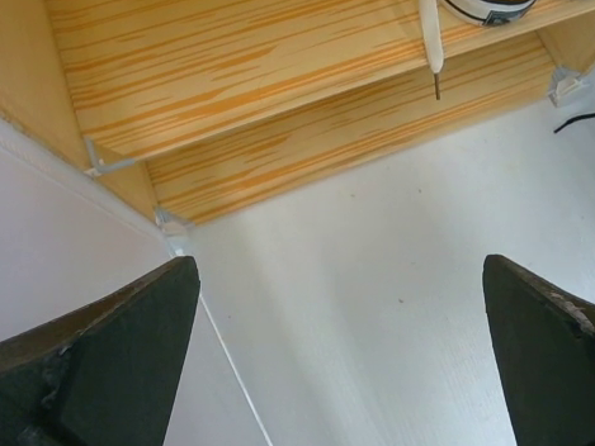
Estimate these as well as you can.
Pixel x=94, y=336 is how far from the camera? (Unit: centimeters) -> 9.7 centimeters
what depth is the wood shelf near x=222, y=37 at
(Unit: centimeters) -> 32.5 centimeters
